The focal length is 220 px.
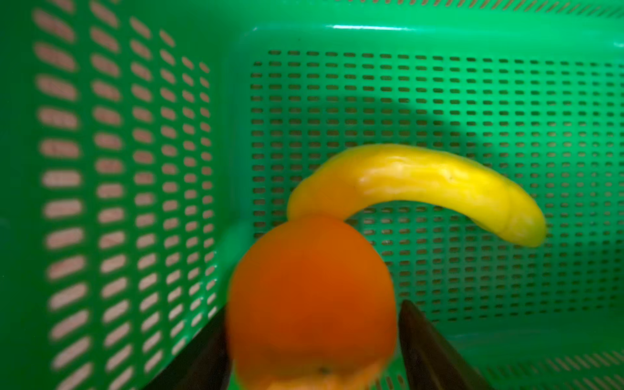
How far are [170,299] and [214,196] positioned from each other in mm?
50

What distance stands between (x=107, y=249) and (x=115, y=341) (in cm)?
3.0

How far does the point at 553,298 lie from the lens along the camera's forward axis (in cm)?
15.6

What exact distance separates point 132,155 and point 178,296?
6.2 centimetres

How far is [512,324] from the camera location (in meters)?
0.154

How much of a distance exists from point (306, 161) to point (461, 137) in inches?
4.06

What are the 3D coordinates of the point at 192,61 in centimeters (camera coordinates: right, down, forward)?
(-6.1, -5.8, 10.8)

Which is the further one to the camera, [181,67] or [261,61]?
[261,61]

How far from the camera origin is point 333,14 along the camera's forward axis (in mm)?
126

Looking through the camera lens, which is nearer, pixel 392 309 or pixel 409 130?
pixel 392 309

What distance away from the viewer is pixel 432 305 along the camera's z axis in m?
0.149

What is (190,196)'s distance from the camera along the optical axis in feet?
0.355

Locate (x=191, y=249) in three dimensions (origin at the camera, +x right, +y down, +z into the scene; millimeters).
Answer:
(-63, 29, 109)

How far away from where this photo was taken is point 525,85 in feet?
0.483

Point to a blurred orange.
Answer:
(310,296)

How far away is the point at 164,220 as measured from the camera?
93mm

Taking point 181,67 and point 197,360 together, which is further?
point 181,67

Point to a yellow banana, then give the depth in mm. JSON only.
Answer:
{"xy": [422, 182], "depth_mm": 109}

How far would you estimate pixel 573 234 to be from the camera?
15.3cm
